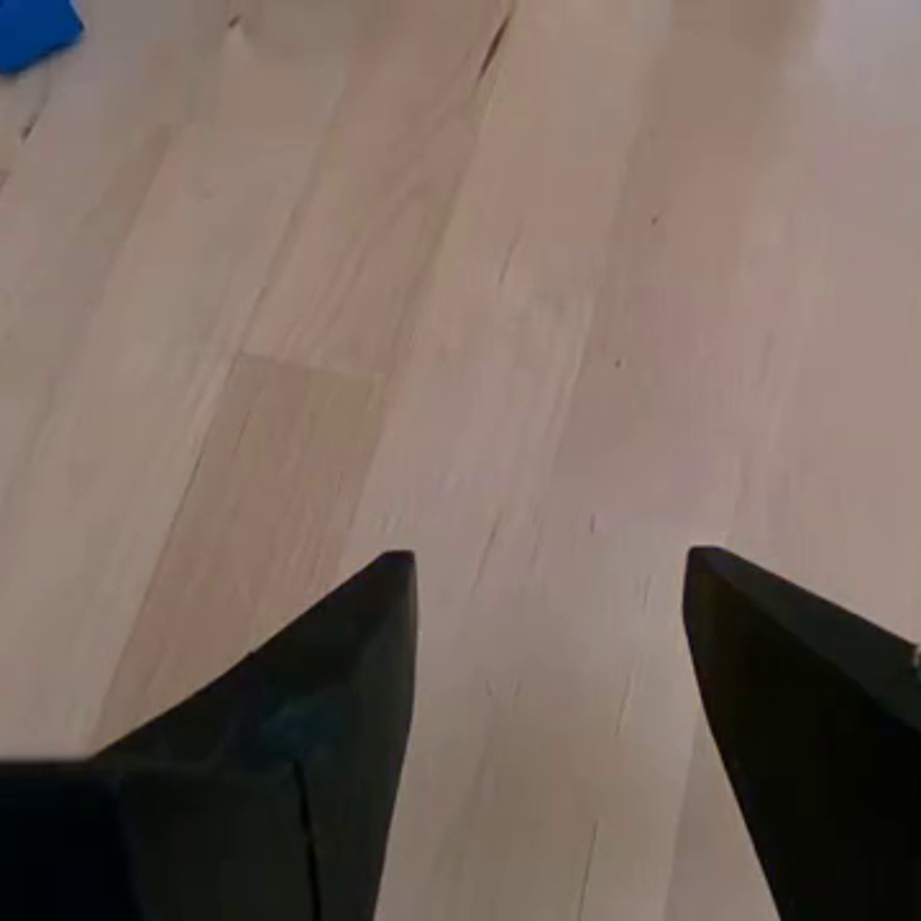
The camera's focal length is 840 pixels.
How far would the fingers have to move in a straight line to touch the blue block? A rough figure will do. 26 centimeters.
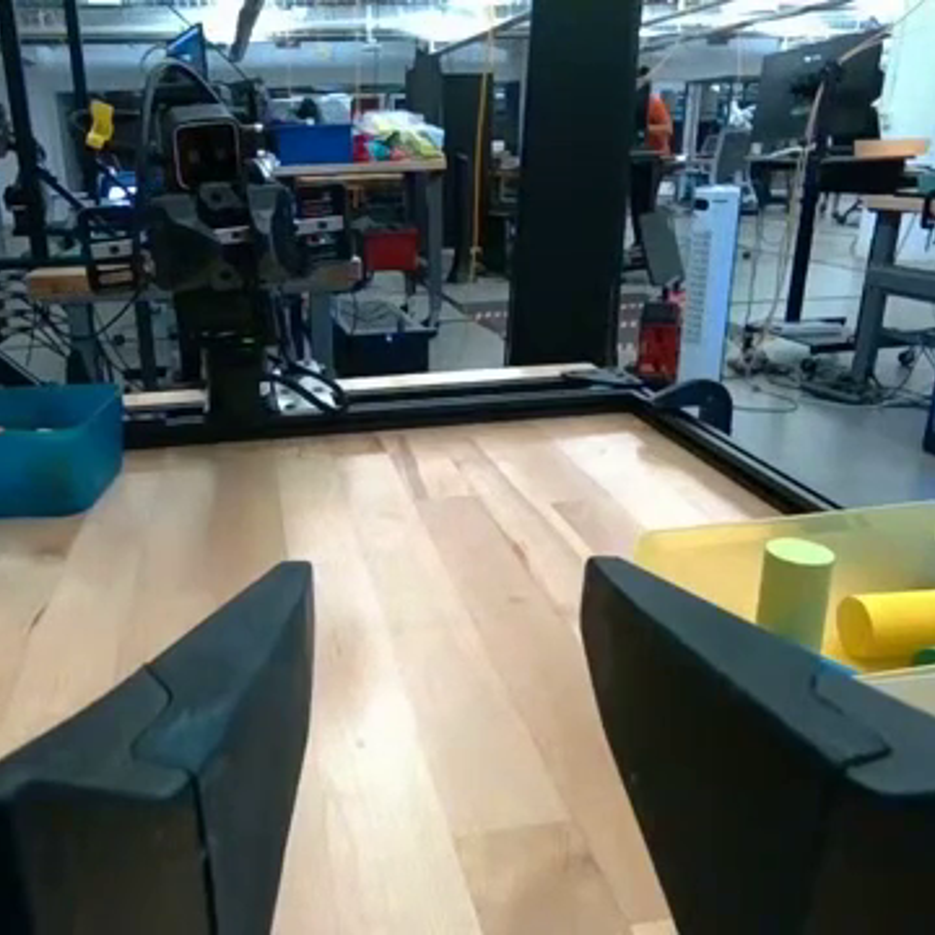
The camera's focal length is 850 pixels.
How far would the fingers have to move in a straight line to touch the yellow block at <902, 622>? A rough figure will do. 38 centimeters.
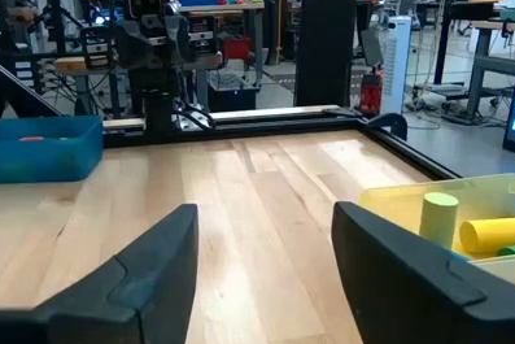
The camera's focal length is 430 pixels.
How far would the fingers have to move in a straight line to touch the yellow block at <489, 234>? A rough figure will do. 38 centimeters.
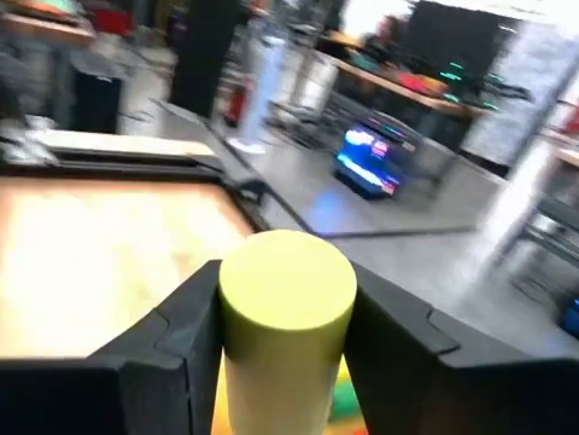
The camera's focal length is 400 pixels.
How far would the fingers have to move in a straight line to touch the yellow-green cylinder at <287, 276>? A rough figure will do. 3 centimeters.
